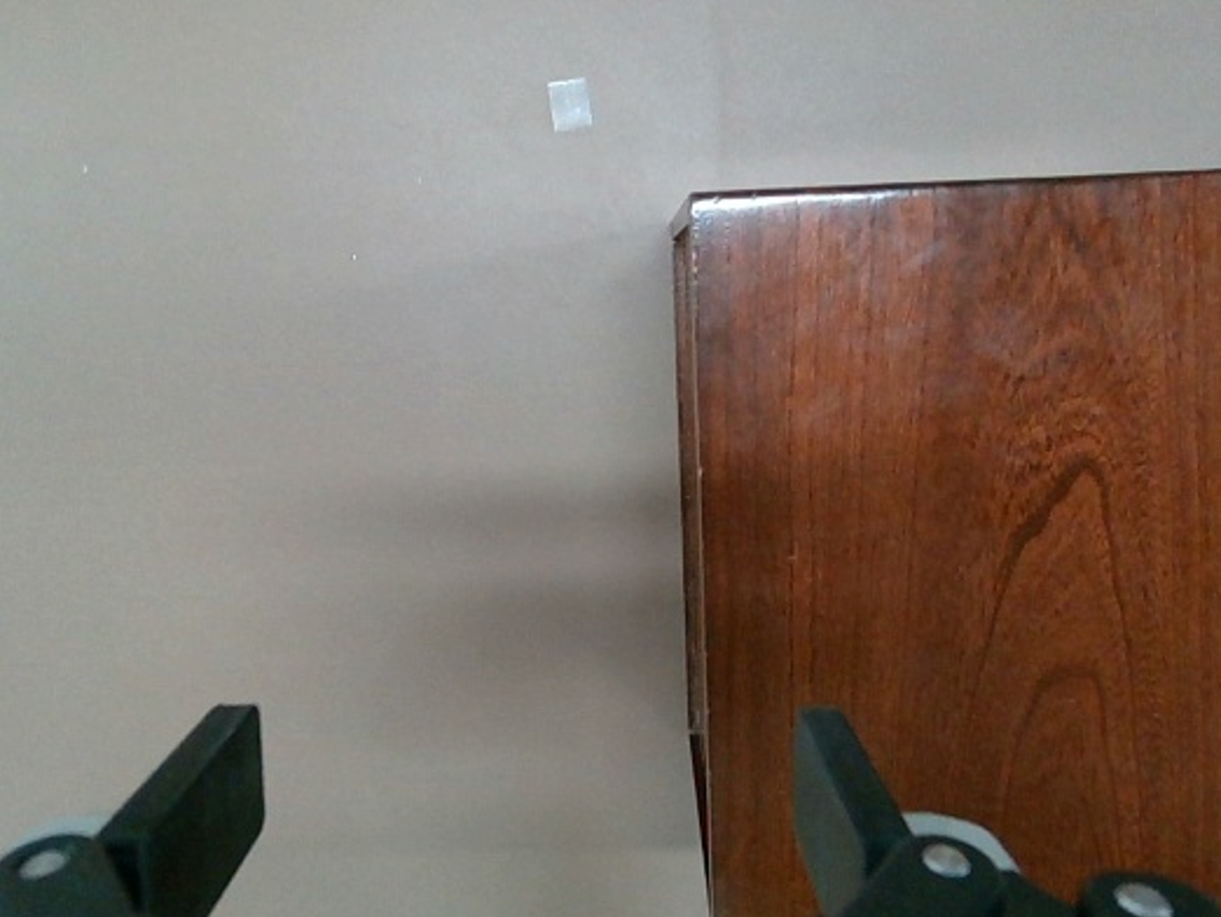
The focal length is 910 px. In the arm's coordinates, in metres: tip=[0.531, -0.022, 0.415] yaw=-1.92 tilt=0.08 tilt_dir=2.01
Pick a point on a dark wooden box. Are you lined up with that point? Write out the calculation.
Dark wooden box: pixel (1002, 520)
Going straight down, the gripper lands at: (608, 388)
Offset right in the image ≈ 0.169 m
Offset up in the image ≈ -0.026 m
Image right, in the arm's axes = (cos(yaw), sin(yaw)) = (cos(-1.92), sin(-1.92)) = (-0.342, -0.940)
Image up, in the arm's axes = (-sin(yaw), cos(yaw)) = (0.940, -0.342)
Move = offset right * image right + offset up * image up = 0.169 * (-0.342, -0.940) + (-0.026) * (0.940, -0.342) = (-0.082, -0.150) m
Goal = tip + move = (0.531, -0.022) + (-0.082, -0.150) = (0.449, -0.172) m
Length of the move = sqrt((-0.082)^2 + (-0.150)^2) = 0.171 m
Lined up (within 0.02 m)? 0.171 >= 0.02, so no
